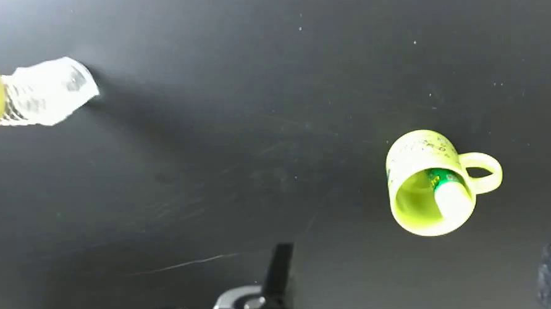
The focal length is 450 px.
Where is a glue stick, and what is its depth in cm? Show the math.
Location: (454, 199)
Endpoints: (434, 196), (465, 187)
Apparent span = sqrt((465 - 434)**2 + (196 - 187)**2) = 32 px
True span ~ 3.2 cm
Depth = focal length * true span / apparent span = 450 * 3.2 / 32 = 45.0 cm
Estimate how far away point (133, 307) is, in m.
0.690
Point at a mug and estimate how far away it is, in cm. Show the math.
Location: (419, 149)
Endpoints: (414, 233), (453, 147)
Apparent span = sqrt((453 - 414)**2 + (233 - 147)**2) = 94 px
True span ~ 10.3 cm
Depth = focal length * true span / apparent span = 450 * 10.3 / 94 = 49.3 cm
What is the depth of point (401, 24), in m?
0.470
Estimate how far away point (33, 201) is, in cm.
59.5
